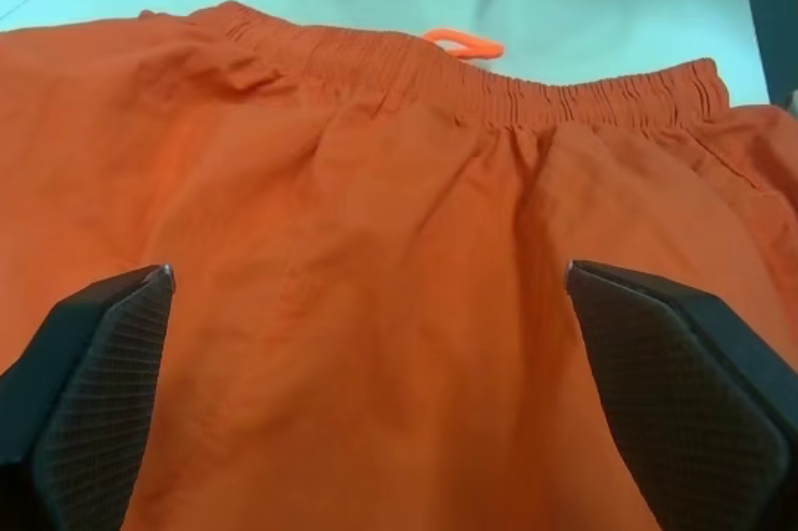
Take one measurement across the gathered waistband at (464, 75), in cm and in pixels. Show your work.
Real span ≈ 17.8 cm
Edge pixels: (254, 50), (728, 107)
Span in the image = √((728 − 254)² + (107 − 50)²) = 477 px
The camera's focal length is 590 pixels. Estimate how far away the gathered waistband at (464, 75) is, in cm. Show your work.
Distance = focal length × real span ÷ span in the image = 590 × 17.8 ÷ 477 = 22.0 cm
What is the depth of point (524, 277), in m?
0.172
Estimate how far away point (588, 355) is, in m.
0.098
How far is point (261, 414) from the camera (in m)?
0.147
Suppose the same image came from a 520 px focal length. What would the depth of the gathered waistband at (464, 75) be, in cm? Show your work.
Distance = focal length × real span ÷ span in the image = 520 × 17.8 ÷ 477 = 19.4 cm
